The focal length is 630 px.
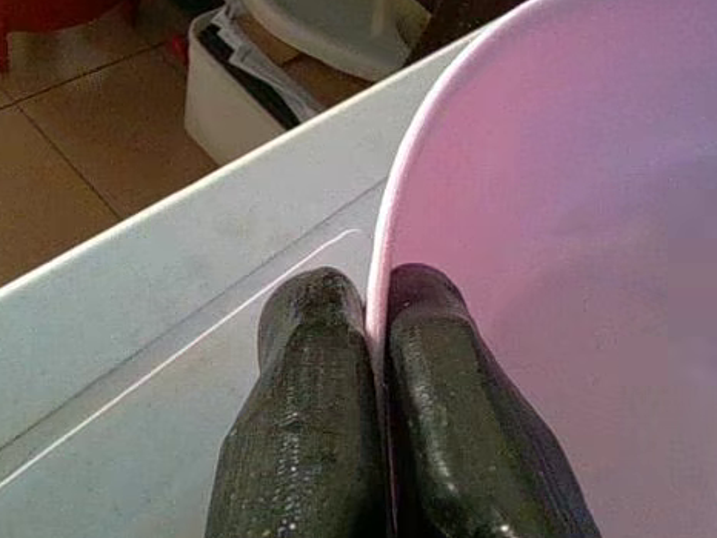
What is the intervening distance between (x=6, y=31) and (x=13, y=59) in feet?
0.205

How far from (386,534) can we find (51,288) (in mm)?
89

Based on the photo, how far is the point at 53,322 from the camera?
120 mm

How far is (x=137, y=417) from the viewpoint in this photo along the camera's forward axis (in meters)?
0.118

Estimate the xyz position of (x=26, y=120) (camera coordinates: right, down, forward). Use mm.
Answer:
(-531, -238, 958)

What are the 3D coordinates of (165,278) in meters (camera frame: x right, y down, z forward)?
(-0.042, 0.002, 0.134)

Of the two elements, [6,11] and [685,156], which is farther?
[6,11]

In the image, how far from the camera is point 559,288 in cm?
13.9

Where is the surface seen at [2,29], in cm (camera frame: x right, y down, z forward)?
(-56.8, -38.2, 94.7)

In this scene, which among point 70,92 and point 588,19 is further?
point 70,92

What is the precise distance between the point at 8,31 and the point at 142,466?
1.078 metres

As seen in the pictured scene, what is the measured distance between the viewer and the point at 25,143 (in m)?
0.938

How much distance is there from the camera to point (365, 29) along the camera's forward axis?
0.888 m

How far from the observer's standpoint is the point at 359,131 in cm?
17.7

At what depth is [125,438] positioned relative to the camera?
11.6 centimetres

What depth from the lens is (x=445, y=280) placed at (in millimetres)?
93

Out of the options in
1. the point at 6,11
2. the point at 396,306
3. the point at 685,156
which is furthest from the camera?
the point at 6,11

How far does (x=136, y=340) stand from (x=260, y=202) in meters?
0.048

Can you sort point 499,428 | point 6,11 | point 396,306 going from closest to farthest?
point 499,428 → point 396,306 → point 6,11

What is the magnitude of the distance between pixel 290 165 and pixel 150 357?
0.064 m

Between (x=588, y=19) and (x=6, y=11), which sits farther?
(x=6, y=11)

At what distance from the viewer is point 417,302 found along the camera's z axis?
8.4cm

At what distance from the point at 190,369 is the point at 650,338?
10.1cm
